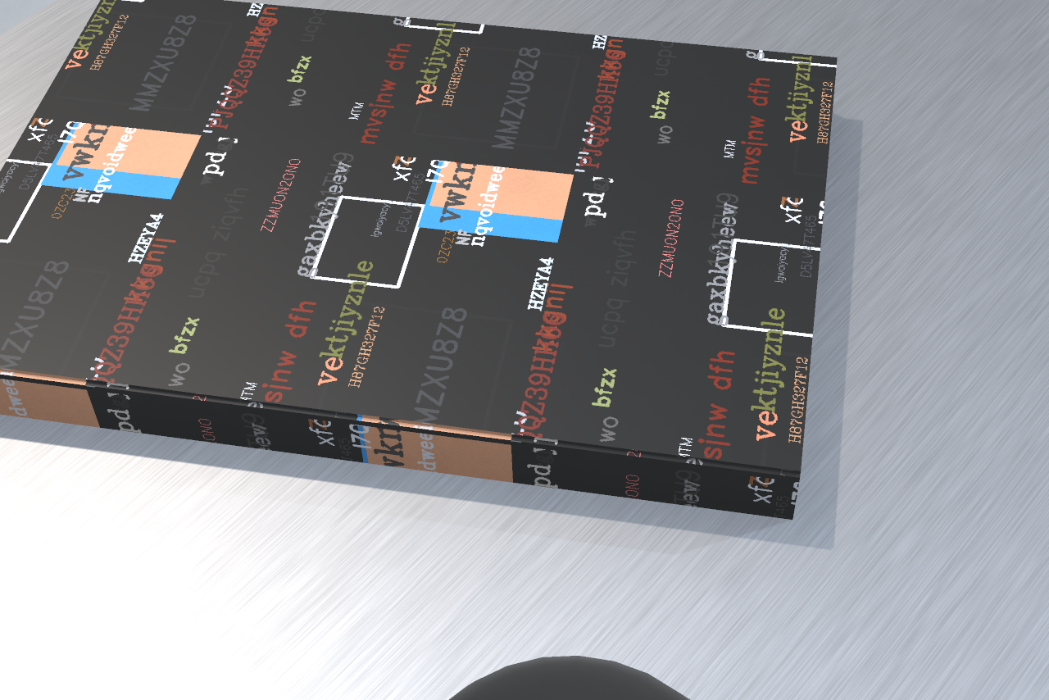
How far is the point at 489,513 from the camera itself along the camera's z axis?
362 millimetres

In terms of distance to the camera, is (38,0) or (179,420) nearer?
(179,420)

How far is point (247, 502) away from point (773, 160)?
0.521 feet

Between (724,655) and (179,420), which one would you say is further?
(179,420)

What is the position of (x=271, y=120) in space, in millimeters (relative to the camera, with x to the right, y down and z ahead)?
(-67, -61, 428)

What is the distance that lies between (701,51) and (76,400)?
0.192 meters

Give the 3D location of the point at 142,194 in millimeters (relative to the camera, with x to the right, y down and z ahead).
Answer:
(-97, -40, 410)

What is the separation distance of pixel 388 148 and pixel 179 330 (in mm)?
78

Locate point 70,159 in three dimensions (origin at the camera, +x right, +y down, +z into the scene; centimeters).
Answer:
(-11.8, -5.0, 42.0)

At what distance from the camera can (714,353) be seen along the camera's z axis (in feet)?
1.214

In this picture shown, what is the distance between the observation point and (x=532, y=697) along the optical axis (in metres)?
0.260

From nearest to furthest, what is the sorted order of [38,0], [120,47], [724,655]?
[724,655], [120,47], [38,0]

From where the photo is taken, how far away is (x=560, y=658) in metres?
0.276

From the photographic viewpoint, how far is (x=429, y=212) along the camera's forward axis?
0.403 meters

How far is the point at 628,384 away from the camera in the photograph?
0.365m

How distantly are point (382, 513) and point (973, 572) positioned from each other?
131 mm

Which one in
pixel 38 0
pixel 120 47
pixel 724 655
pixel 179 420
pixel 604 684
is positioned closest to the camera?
pixel 604 684

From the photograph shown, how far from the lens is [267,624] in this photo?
34.5 centimetres

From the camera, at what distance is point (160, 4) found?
0.464 m

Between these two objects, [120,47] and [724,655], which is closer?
[724,655]

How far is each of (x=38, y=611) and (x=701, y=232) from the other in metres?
0.178

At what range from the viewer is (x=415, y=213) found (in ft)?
1.323

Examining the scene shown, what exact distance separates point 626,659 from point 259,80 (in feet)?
0.643
